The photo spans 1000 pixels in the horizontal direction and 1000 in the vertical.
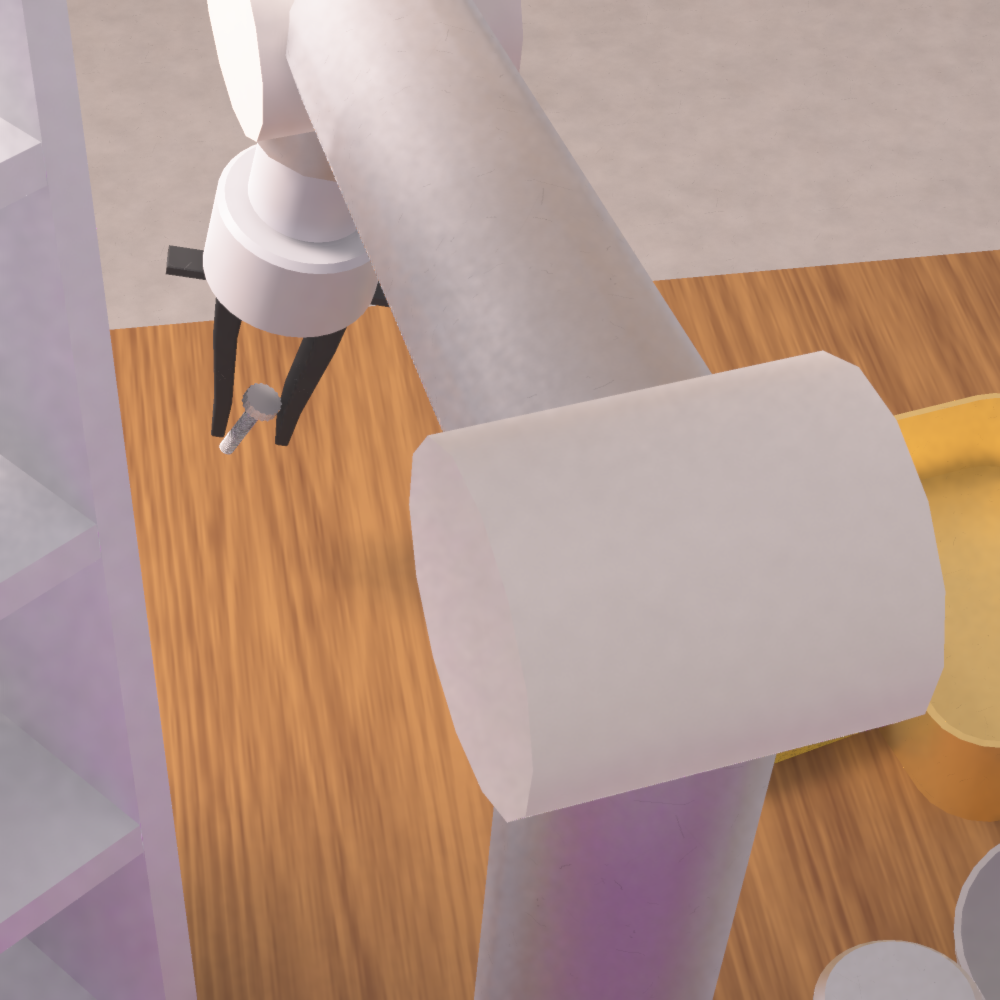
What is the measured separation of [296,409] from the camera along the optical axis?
1.229m

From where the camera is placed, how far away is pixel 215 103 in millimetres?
2974

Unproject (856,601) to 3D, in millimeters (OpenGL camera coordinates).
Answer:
(86, -25, -605)

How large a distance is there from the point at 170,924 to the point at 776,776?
338mm

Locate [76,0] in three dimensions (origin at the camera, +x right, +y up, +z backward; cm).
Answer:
(-53.4, 63.0, -315.6)

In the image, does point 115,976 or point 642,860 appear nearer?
point 642,860

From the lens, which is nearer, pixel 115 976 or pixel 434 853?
pixel 115 976

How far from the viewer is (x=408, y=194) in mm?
795

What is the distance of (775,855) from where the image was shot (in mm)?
1177

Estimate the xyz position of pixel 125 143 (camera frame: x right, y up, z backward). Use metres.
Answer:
(-0.435, 0.415, -2.909)

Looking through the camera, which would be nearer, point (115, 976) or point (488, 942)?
point (488, 942)

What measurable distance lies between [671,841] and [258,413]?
603mm

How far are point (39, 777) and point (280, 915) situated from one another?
0.662 feet

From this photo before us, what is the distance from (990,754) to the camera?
116.3 cm

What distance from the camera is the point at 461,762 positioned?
48.12 inches

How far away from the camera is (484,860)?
1175 millimetres

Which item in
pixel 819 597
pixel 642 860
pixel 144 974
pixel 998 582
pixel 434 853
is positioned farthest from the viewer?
pixel 998 582

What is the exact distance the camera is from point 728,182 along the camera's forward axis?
9.337ft

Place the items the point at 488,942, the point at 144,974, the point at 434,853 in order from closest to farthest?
the point at 488,942 < the point at 144,974 < the point at 434,853

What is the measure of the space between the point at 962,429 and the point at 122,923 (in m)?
0.568

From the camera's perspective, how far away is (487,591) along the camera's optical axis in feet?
1.973

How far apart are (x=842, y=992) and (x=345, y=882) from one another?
28.6 cm

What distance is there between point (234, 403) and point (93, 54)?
5.682ft
